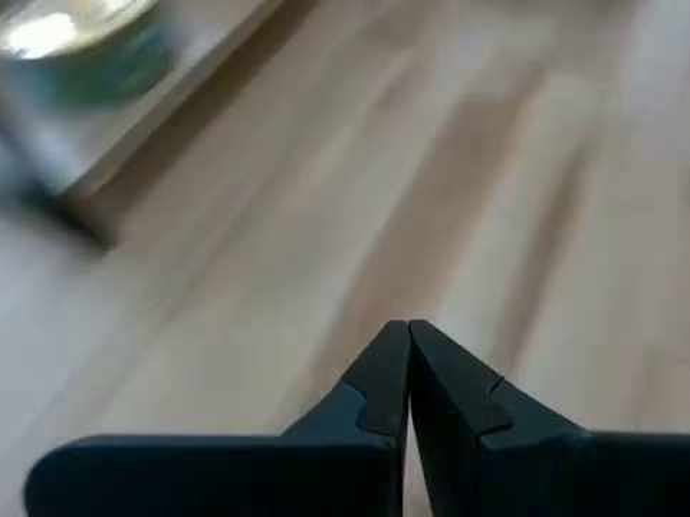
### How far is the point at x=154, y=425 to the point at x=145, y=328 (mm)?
45

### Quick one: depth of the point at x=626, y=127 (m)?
0.273

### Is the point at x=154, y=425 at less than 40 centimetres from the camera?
yes

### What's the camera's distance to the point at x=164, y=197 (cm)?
25.6

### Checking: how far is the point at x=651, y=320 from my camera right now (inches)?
8.4

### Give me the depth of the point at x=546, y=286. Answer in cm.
22.3

